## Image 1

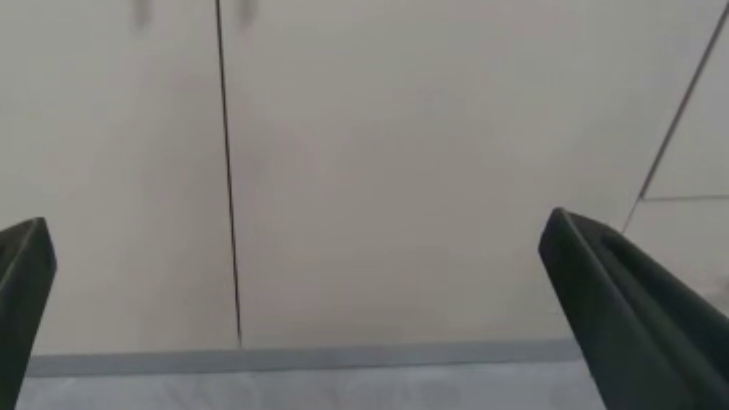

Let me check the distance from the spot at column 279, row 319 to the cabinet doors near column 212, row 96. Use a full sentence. The distance from the spot at column 279, row 319 to the cabinet doors near column 212, row 96 is 11.5in.
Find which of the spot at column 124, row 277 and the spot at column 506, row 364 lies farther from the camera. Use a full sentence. Given the spot at column 124, row 277 and the spot at column 506, row 364, the farther one from the lens is the spot at column 506, row 364.
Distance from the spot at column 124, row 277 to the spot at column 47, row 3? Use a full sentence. The spot at column 47, row 3 and the spot at column 124, row 277 are 11.6in apart.
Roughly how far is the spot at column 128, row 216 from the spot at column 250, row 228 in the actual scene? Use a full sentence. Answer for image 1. The spot at column 250, row 228 lies at a distance from the spot at column 128, row 216 of about 4.7in.
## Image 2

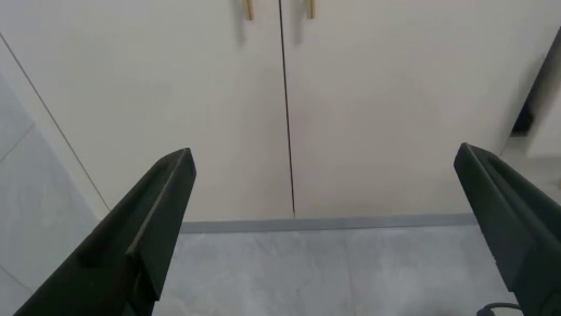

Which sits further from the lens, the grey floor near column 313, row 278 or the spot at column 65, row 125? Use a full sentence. Of the spot at column 65, row 125 and the grey floor near column 313, row 278, the more remote from the camera is the grey floor near column 313, row 278.
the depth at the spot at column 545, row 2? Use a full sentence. From where the picture was taken, the spot at column 545, row 2 is about 18.4in away.
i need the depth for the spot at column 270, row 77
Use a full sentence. Along the camera's viewing axis, the spot at column 270, row 77 is 21.9in out.
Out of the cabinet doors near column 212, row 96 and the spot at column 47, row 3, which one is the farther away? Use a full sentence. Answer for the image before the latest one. Between the cabinet doors near column 212, row 96 and the spot at column 47, row 3, the more distant from the lens is the cabinet doors near column 212, row 96.
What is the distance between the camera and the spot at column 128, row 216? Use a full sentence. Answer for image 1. Seen from the camera, the spot at column 128, row 216 lies at a depth of 24.2in.
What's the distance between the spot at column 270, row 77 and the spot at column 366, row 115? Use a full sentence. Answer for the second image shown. The actual distance between the spot at column 270, row 77 and the spot at column 366, row 115 is close to 6.9in.
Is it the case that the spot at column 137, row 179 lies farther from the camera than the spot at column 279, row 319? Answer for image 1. no
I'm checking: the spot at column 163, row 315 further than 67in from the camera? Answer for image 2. no
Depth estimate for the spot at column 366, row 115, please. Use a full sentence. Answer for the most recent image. The distance from the camera to the spot at column 366, row 115 is 23.5in.
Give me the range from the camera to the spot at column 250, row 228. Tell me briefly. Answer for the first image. The spot at column 250, row 228 sits 25.6in from the camera.
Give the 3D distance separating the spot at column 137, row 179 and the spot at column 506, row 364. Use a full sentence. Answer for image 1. The spot at column 506, row 364 lies at a distance from the spot at column 137, row 179 of about 22.1in.
